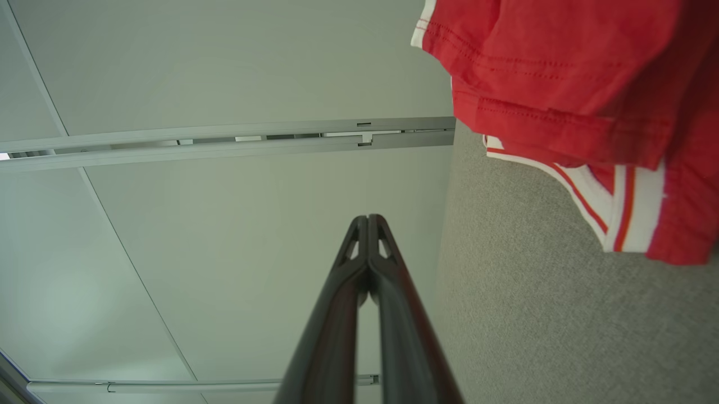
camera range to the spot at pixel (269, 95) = 58.7 centimeters
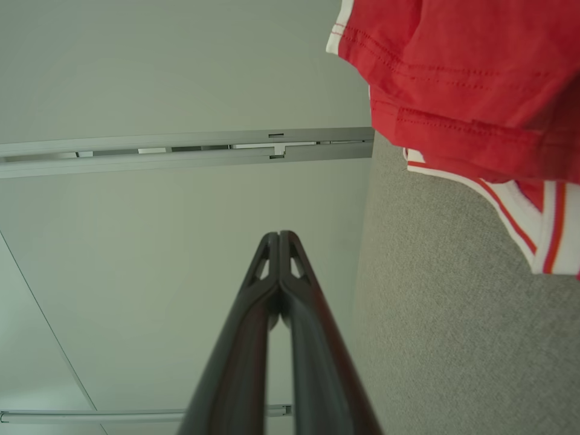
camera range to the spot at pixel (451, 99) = 12.3 centimeters
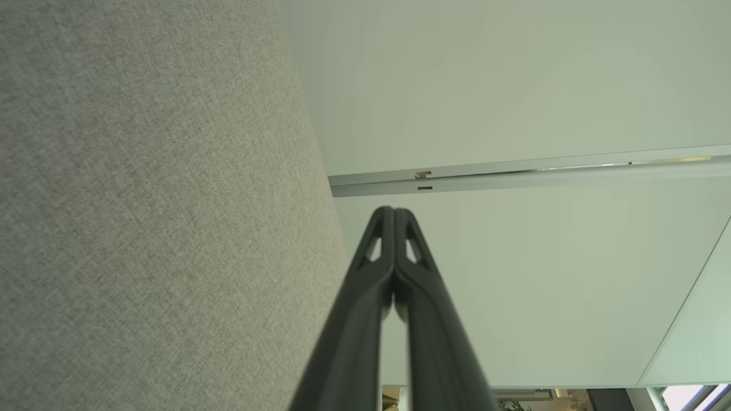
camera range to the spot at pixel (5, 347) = 9.9 centimeters
